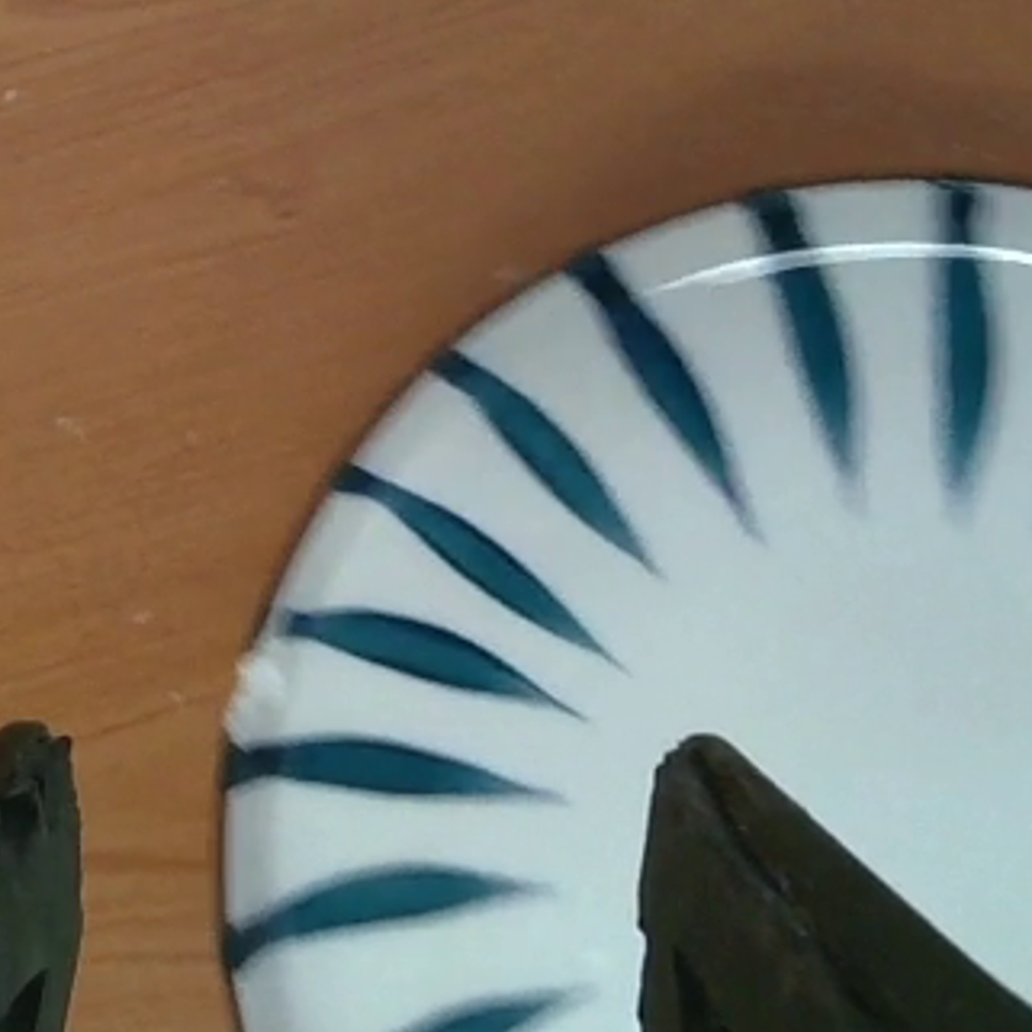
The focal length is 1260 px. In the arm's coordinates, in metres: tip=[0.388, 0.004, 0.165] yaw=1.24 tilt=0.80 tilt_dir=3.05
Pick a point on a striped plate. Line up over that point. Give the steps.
Striped plate: pixel (863, 683)
Going straight down, the gripper lands at: (530, 748)
Error right in the picture ≈ 0.051 m
Error up in the picture ≈ 0.009 m
Picture right, in the arm's axes = (cos(yaw), sin(yaw)) = (cos(1.24), sin(1.24)) = (0.325, 0.946)
Picture up, in the arm's axes = (-sin(yaw), cos(yaw)) = (-0.946, 0.325)
Move = error right × picture right + error up × picture up = 0.051 × (0.325, 0.946) + 0.009 × (-0.946, 0.325) = (0.008, 0.051) m
Goal = tip + move = (0.388, 0.004) + (0.008, 0.051) = (0.396, 0.055) m
Length of the move = √(0.008² + 0.051²) = 0.052 m
Lined up already (within 0.02 m)? 0.052 ≥ 0.02, so no
